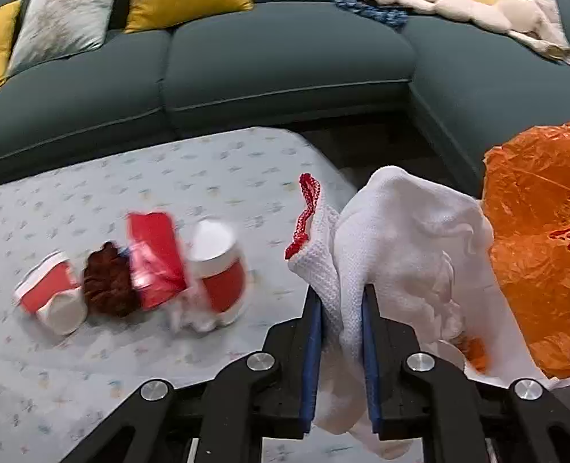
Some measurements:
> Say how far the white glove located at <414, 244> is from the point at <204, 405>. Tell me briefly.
Somewhere around 97 millimetres.
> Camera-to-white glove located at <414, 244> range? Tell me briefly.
About 129 millimetres from the camera.
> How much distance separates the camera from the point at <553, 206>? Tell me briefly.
Depth: 129 millimetres.
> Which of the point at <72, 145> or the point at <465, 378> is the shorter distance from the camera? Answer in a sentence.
That would be the point at <465, 378>.
